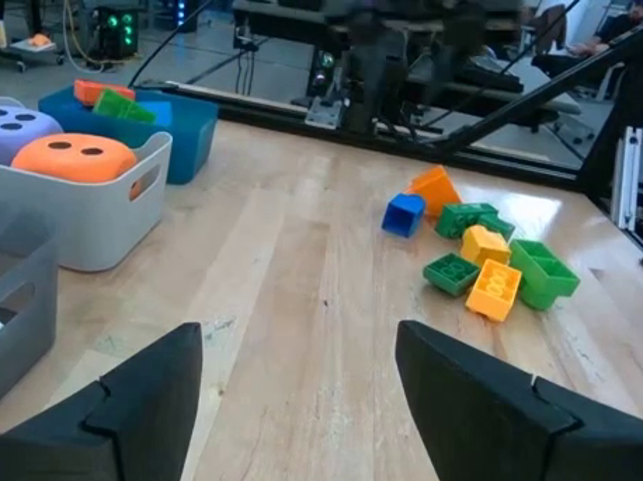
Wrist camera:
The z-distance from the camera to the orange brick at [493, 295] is 384 millimetres.
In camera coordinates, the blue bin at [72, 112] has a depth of 487 millimetres.
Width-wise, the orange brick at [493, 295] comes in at 33 millimetres.
